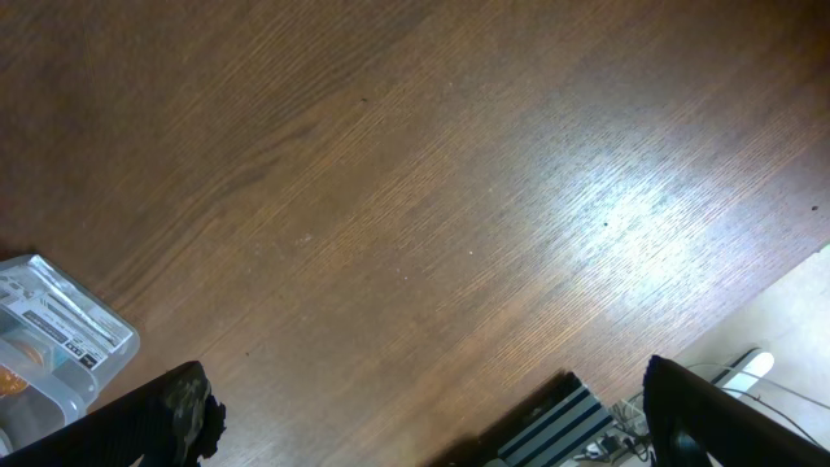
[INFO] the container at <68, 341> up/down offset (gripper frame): Down by 12.0 cm
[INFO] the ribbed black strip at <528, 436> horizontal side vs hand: Right
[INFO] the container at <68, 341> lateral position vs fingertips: Left by 24.1 cm
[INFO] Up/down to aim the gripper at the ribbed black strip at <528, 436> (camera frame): Down
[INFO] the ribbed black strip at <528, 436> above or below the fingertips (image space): Below
